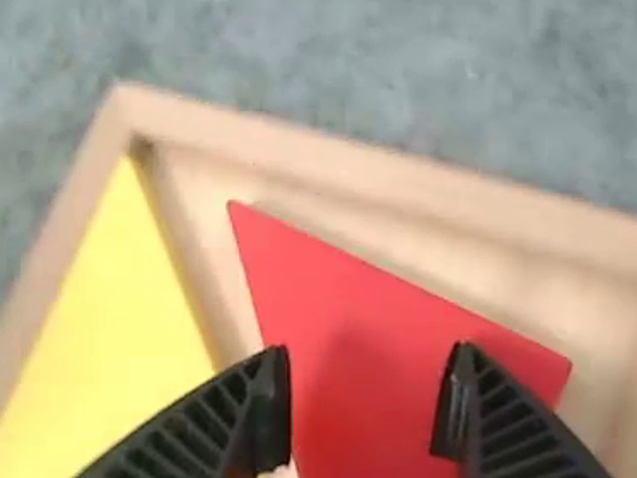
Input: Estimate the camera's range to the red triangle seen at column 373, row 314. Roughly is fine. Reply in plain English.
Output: 14cm from the camera.
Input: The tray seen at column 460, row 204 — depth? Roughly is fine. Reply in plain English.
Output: Roughly 14cm.
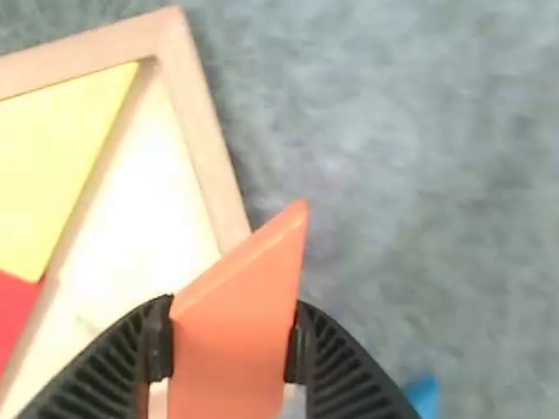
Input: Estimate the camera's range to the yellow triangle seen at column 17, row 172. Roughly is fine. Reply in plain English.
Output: 15cm from the camera.
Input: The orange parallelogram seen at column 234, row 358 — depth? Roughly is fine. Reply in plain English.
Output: Roughly 13cm.
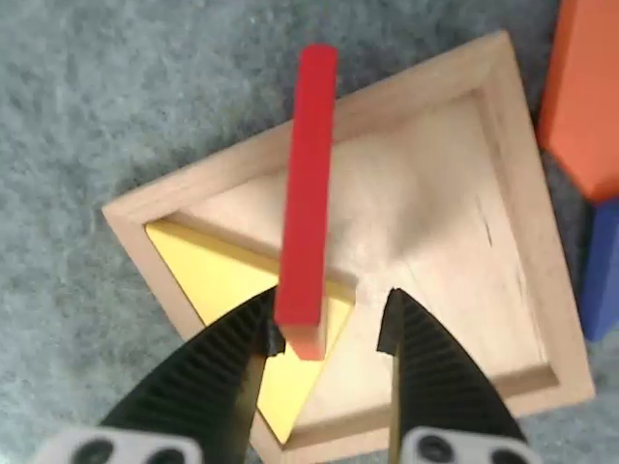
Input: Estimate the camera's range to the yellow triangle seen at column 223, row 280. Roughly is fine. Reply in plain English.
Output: 14cm from the camera.
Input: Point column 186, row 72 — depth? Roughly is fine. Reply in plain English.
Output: Roughly 13cm.
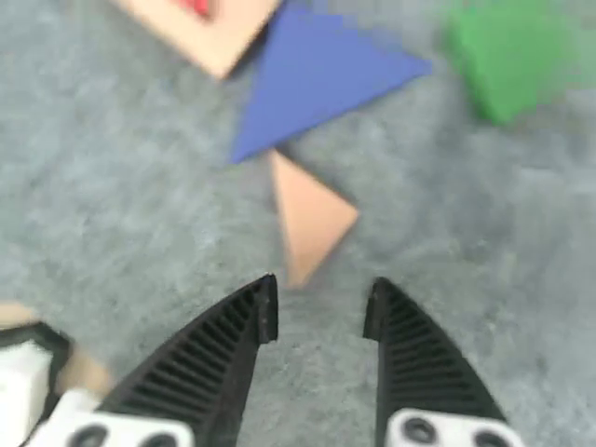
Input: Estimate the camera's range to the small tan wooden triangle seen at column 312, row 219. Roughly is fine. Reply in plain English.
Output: 14cm from the camera.
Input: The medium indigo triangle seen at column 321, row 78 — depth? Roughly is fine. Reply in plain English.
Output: Roughly 13cm.
